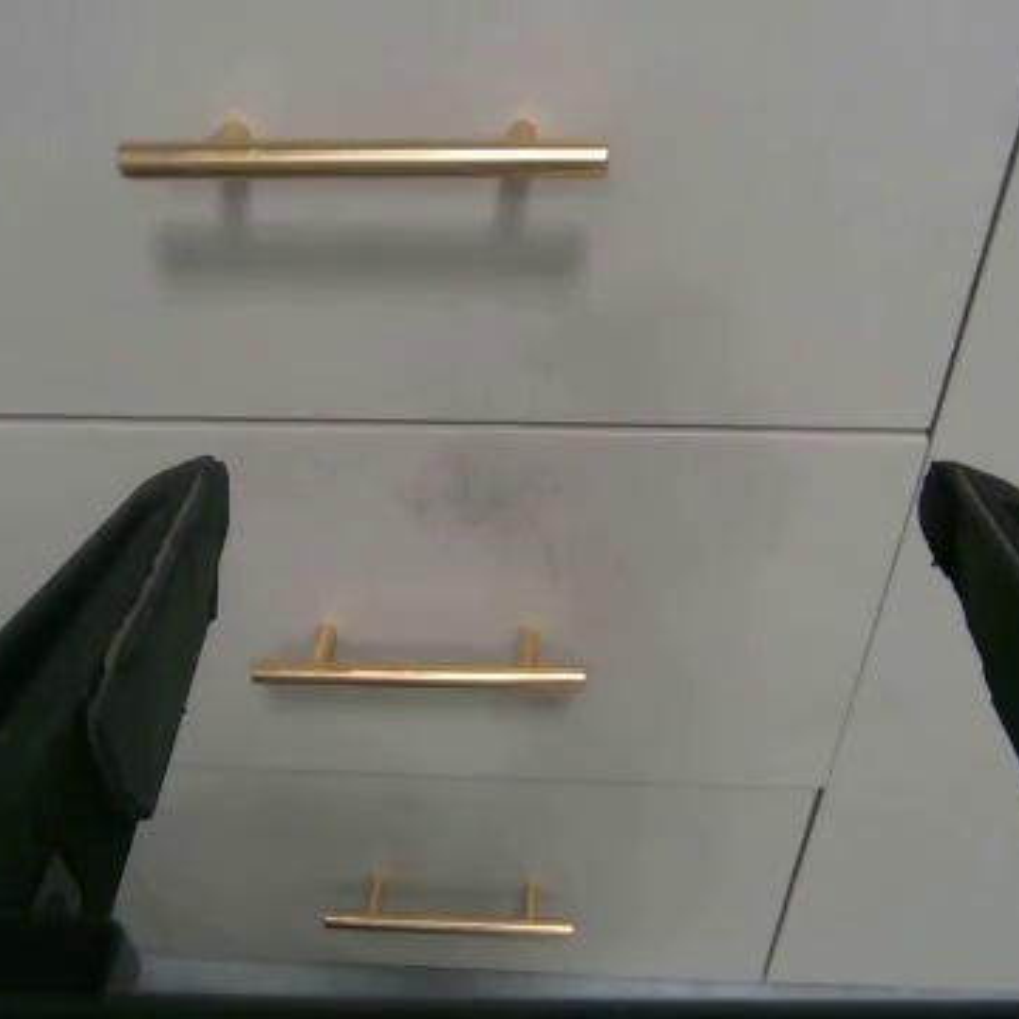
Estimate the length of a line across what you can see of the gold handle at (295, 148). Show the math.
Actual size ≈ 14.1 cm
Edges: (117, 148), (607, 148)
Size in the image = 607 − 117 = 490 px
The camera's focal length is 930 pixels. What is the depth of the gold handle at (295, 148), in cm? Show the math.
Depth = focal length × actual size ÷ size in the image = 930 × 14.1 ÷ 490 = 26.8 cm
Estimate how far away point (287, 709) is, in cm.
46.6
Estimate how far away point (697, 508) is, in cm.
37.5
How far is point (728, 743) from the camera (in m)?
0.471
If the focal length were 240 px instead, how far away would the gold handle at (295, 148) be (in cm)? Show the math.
Depth = focal length × actual size ÷ size in the image = 240 × 14.1 ÷ 490 = 6.9 cm
